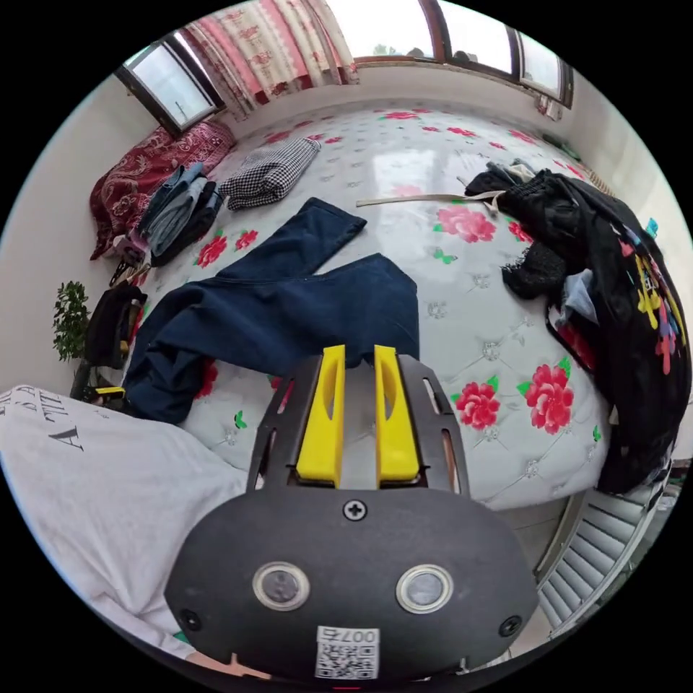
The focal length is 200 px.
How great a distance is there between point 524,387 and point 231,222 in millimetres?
1055

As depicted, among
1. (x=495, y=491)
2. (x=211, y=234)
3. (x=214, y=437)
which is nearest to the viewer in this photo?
(x=495, y=491)

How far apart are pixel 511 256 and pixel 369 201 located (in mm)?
414

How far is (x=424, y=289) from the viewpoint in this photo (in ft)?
1.288

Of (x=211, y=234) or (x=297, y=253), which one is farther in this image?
(x=211, y=234)

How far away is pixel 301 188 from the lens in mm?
588

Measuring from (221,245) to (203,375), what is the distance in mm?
485

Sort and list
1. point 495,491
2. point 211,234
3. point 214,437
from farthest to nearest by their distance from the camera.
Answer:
1. point 211,234
2. point 214,437
3. point 495,491

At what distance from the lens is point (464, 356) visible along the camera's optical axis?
13.63 inches

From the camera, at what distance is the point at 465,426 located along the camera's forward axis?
31.4cm

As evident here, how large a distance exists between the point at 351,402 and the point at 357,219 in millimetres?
452

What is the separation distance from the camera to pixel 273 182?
1.723 feet

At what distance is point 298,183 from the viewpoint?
0.601m

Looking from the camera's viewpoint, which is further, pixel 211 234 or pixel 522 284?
pixel 211 234

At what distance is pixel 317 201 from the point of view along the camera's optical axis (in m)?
0.513

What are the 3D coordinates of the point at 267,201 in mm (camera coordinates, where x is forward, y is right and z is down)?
(590, -298, -561)

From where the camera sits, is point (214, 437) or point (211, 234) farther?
point (211, 234)

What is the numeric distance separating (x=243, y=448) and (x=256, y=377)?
0.165 m

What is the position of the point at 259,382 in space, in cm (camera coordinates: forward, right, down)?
(41.8, -19.5, 6.5)

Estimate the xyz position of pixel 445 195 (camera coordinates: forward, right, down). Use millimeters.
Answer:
(444, 282, -456)

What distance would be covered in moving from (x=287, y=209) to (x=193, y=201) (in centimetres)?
44.9

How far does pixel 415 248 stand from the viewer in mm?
422

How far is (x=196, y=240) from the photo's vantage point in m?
0.677
